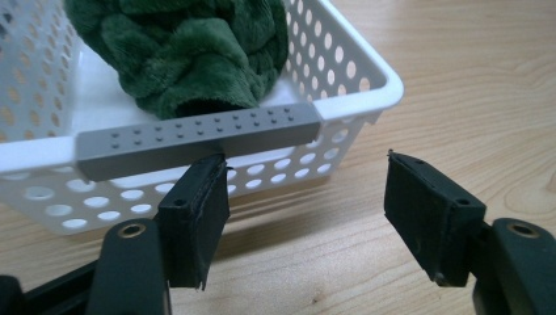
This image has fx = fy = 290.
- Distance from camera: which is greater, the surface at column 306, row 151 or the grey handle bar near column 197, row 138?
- The surface at column 306, row 151.
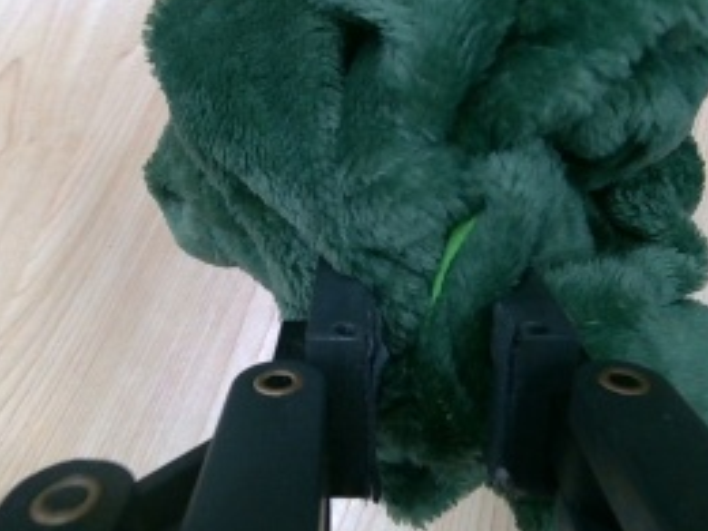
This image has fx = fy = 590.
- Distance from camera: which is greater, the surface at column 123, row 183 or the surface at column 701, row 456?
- The surface at column 123, row 183.
